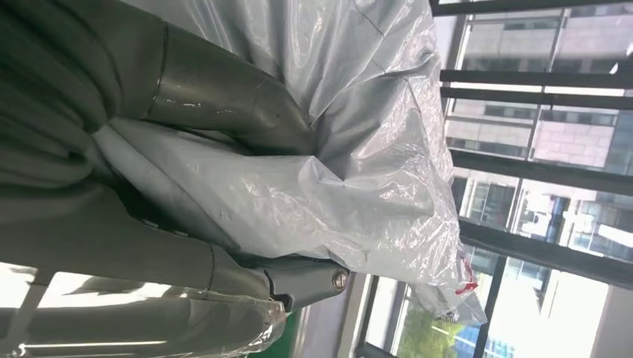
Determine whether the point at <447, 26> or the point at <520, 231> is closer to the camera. the point at <520, 231>
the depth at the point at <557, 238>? 2.52m
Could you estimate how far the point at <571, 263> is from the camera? 2.44m
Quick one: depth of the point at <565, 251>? 2.47m
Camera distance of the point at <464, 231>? 2.90m
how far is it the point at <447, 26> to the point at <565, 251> 2.28m
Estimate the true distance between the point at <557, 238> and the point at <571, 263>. 0.20m
